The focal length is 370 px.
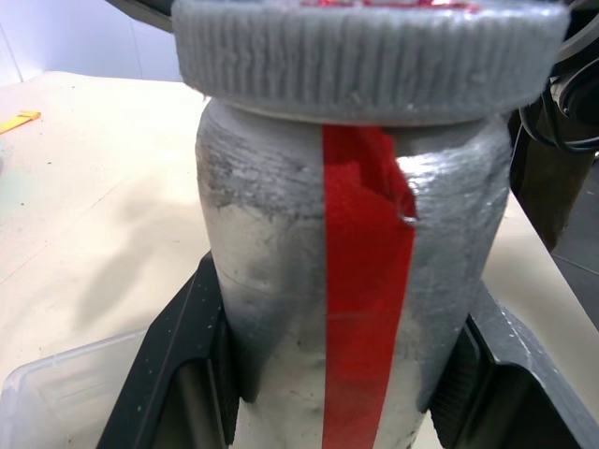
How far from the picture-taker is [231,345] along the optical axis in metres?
0.067

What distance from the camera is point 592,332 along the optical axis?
234 mm

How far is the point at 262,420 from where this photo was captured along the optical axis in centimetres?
7.1

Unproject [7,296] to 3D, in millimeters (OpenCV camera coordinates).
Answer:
(-198, 47, 246)

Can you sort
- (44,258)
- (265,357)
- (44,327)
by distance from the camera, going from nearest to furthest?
(265,357) → (44,327) → (44,258)

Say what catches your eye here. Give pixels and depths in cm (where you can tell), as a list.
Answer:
- clear plastic box (56,394)
- grey jar (282,282): 5.4 cm

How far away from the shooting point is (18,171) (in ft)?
1.257

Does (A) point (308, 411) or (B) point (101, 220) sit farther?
(B) point (101, 220)

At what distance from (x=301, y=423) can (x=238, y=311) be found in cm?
2.4

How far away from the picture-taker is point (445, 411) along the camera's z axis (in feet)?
0.222

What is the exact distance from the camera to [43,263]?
0.897ft

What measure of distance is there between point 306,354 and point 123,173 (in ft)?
1.268

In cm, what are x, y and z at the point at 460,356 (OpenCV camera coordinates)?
(2.8, 2.3, 6.3)

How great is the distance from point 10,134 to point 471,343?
57.8 cm

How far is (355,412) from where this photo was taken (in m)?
0.063

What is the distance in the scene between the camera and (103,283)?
25.8 centimetres

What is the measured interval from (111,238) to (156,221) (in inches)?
1.50

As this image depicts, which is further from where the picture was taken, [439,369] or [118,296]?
[118,296]
